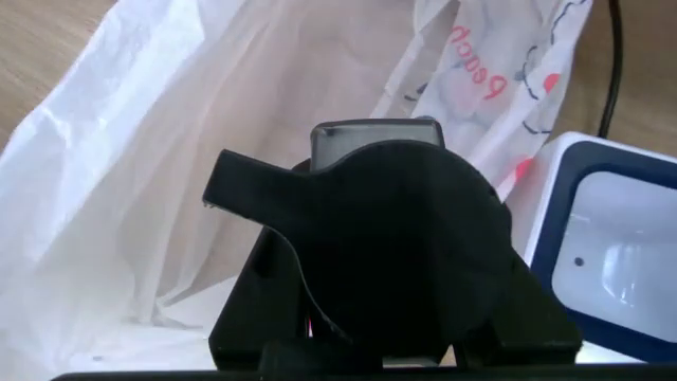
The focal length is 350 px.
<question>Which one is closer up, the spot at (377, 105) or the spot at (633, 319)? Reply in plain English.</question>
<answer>The spot at (633, 319) sits closer.</answer>
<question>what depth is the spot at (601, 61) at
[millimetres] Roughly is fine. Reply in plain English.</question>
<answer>Maybe 245 millimetres.</answer>
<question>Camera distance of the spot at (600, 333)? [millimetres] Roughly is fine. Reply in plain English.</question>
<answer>Its depth is about 152 millimetres.</answer>
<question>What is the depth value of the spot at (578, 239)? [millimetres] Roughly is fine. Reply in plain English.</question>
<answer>It's roughly 160 millimetres from the lens.</answer>
